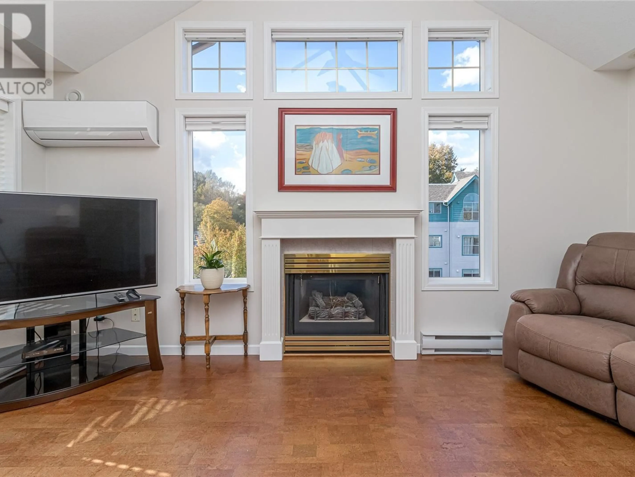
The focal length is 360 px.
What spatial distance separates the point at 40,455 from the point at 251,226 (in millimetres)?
1961

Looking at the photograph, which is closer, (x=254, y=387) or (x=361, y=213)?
(x=254, y=387)

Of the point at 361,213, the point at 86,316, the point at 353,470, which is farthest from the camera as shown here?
the point at 361,213

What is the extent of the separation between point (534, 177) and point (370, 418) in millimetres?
2499

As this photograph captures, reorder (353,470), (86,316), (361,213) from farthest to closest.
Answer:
(361,213) → (86,316) → (353,470)

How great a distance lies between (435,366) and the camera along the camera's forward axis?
2825mm

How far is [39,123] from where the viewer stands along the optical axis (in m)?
2.85

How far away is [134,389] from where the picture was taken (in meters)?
2.48

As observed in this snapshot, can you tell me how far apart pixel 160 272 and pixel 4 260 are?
1.08 meters

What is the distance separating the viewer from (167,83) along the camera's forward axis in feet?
10.3

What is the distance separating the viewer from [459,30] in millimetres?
3135

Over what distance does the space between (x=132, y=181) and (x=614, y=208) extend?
4.24 meters

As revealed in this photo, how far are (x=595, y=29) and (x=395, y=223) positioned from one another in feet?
6.86

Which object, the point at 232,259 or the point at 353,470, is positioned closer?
the point at 353,470

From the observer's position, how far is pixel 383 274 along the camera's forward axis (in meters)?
3.17

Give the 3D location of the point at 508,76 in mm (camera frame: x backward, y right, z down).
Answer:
(-3103, 1686, -1421)

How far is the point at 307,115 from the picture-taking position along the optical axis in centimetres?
313

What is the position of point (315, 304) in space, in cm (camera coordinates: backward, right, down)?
(-323, -2, 59)

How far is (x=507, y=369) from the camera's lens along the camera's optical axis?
8.95ft

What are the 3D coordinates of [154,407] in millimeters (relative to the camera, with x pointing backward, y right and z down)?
(-2226, -999, 1033)

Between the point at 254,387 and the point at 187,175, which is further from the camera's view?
the point at 187,175

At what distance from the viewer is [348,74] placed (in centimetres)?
325

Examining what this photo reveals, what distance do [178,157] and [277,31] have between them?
1411 millimetres
